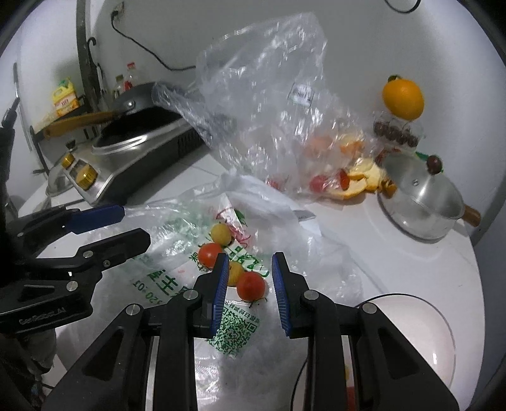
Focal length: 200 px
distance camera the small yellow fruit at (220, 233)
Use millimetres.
It's 223 millimetres away.
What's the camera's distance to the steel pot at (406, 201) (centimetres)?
The steel pot at (406, 201) sits about 19.7 centimetres away.
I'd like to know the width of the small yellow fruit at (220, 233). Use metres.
It's about 0.023 metres across.
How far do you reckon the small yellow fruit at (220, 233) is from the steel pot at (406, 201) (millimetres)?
Roughly 246 millimetres.
